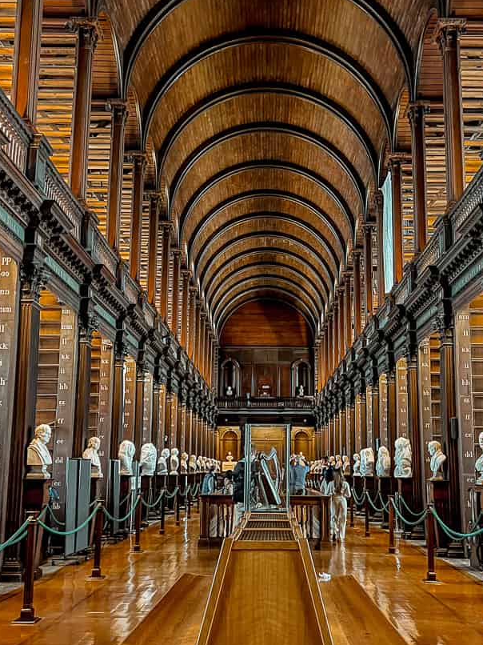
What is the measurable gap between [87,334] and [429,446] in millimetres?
6180

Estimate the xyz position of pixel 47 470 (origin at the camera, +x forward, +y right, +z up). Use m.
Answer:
(9.23, -2.54, -1.95)

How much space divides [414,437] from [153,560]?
6.43m

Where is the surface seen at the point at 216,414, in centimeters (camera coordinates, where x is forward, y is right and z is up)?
(4190, -150, -555)

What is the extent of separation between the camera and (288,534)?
646 cm

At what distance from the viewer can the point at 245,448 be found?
45.1ft

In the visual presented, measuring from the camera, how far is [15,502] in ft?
28.5

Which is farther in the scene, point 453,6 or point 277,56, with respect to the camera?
point 277,56

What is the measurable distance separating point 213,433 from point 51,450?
95.3 ft

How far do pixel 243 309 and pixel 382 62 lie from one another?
29122 mm

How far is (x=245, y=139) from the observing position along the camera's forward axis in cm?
2587

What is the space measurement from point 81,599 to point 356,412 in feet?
55.8

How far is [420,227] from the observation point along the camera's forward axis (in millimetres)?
14510

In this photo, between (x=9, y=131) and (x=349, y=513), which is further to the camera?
(x=349, y=513)

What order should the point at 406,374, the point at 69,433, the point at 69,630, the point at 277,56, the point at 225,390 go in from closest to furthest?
the point at 69,630
the point at 69,433
the point at 406,374
the point at 277,56
the point at 225,390

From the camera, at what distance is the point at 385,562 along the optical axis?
9.83 meters

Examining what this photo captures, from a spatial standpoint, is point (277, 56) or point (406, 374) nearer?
point (406, 374)

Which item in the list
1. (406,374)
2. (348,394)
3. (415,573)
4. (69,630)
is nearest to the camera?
(69,630)

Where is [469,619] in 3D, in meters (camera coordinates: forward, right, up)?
(5.98, 1.99, -2.60)

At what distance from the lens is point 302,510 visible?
14625 mm

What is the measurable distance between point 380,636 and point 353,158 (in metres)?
21.3

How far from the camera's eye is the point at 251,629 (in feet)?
11.3

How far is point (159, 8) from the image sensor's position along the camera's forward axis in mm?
16094
